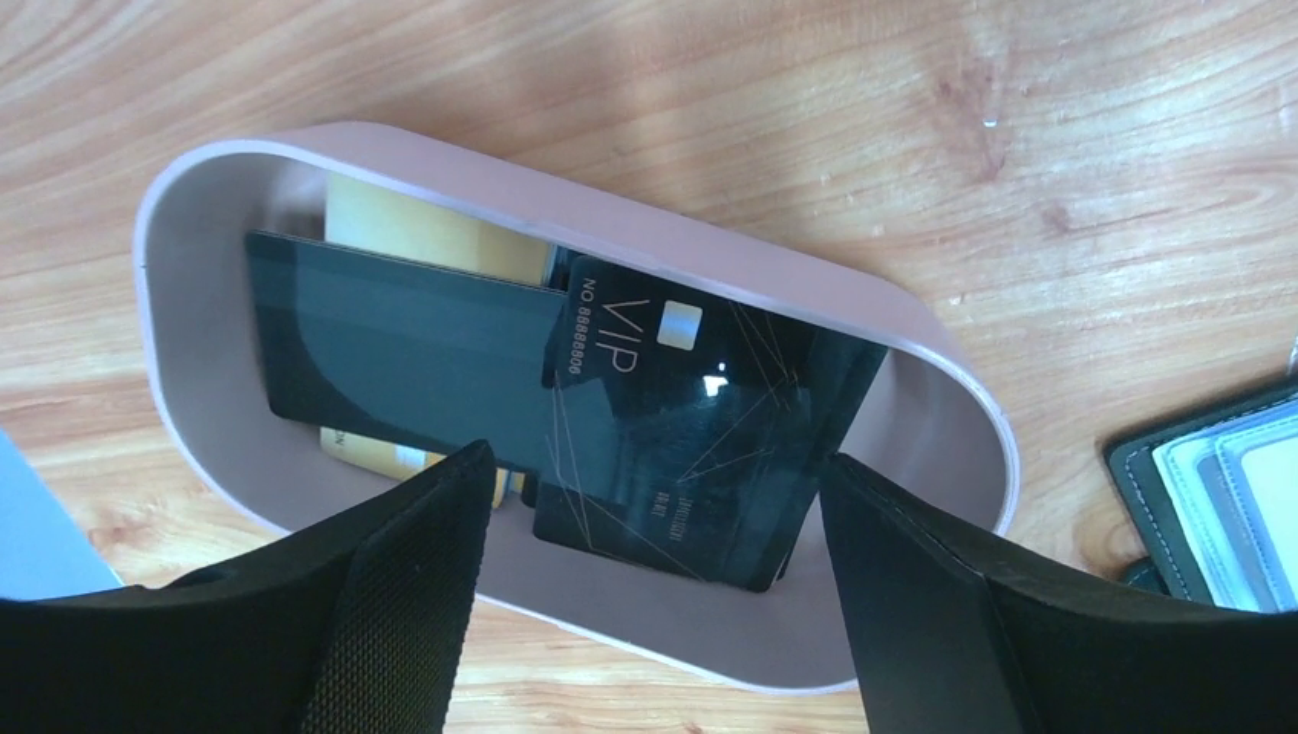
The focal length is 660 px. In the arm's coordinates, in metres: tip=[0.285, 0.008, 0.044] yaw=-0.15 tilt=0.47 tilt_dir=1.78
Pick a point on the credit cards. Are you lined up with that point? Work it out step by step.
Credit cards: pixel (660, 402)
Spot straight below the gripper: (670, 420)
Error right in the picture ≈ -0.003 m
Error up in the picture ≈ 0.005 m
Picture right, in the arm's axes = (cos(yaw), sin(yaw)) = (cos(-0.15), sin(-0.15)) = (0.989, -0.149)
Picture up, in the arm's axes = (-sin(yaw), cos(yaw)) = (0.149, 0.989)
Move = error right × picture right + error up × picture up = -0.003 × (0.989, -0.149) + 0.005 × (0.149, 0.989) = (-0.002, 0.005) m
New position = tip + move = (0.285, 0.008) + (-0.002, 0.005) = (0.283, 0.013) m
Length of the move = √((-0.002)² + 0.005²) = 0.005 m
Lined up (within 0.02 m)? 0.005 < 0.02, so yes
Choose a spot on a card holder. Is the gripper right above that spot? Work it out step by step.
Card holder: pixel (1223, 491)
Spot straight below the gripper: (670, 420)
Error right in the picture ≈ 0.134 m
Error up in the picture ≈ -0.011 m
Picture right, in the arm's axes = (cos(yaw), sin(yaw)) = (cos(-0.15), sin(-0.15)) = (0.989, -0.149)
Picture up, in the arm's axes = (-sin(yaw), cos(yaw)) = (0.149, 0.989)
Move = error right × picture right + error up × picture up = 0.134 × (0.989, -0.149) + (-0.011) × (0.149, 0.989) = (0.131, -0.031) m
New position = tip + move = (0.285, 0.008) + (0.131, -0.031) = (0.416, -0.023) m
Length of the move = √(0.131² + (-0.031)²) = 0.135 m
Lined up (within 0.02 m)? 0.135 ≥ 0.02, so no
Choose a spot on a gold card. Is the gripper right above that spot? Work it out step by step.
Gold card: pixel (415, 230)
Spot straight below the gripper: (670, 420)
Error right in the picture ≈ -0.062 m
Error up in the picture ≈ 0.043 m
Picture right, in the arm's axes = (cos(yaw), sin(yaw)) = (cos(-0.15), sin(-0.15)) = (0.989, -0.149)
Picture up, in the arm's axes = (-sin(yaw), cos(yaw)) = (0.149, 0.989)
Move = error right × picture right + error up × picture up = -0.062 × (0.989, -0.149) + 0.043 × (0.149, 0.989) = (-0.055, 0.052) m
New position = tip + move = (0.285, 0.008) + (-0.055, 0.052) = (0.230, 0.060) m
Length of the move = √((-0.055)² + 0.052²) = 0.076 m
Lined up (within 0.02 m)? 0.076 ≥ 0.02, so no
